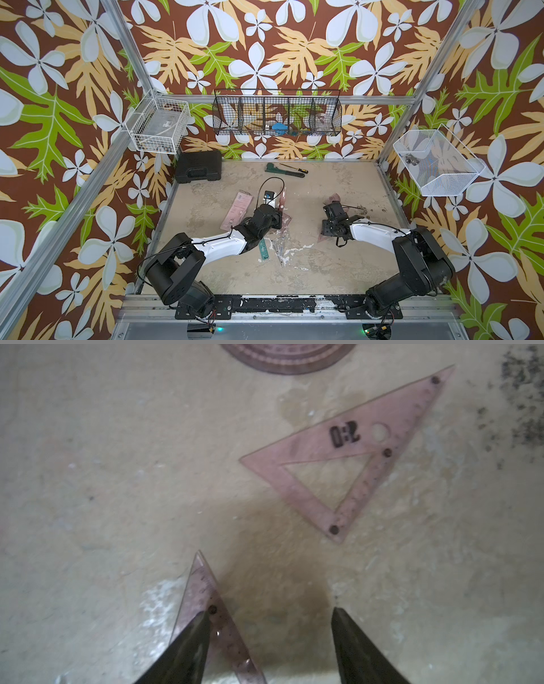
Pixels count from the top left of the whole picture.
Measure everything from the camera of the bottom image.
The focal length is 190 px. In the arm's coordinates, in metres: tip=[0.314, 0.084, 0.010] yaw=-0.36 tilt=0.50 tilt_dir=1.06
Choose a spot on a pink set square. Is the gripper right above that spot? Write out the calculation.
Pink set square: pixel (206, 588)
Going straight down, the gripper lands at: (271, 616)
Error right in the image ~ -0.034 m
Error up in the image ~ 0.015 m
Image right, in the arm's axes = (cos(yaw), sin(yaw)) = (cos(-0.36), sin(-0.36)) = (0.936, -0.352)
Image up, in the arm's axes = (-sin(yaw), cos(yaw)) = (0.352, 0.936)
Move = error right * image right + error up * image up = -0.034 * (0.936, -0.352) + 0.015 * (0.352, 0.936) = (-0.027, 0.026) m
Target = tip + move = (0.314, 0.084) + (-0.027, 0.026) = (0.287, 0.110) m
Length of the move = sqrt((-0.027)**2 + 0.026**2) = 0.037 m
Lined up (within 0.02 m)? 0.037 >= 0.02, so no
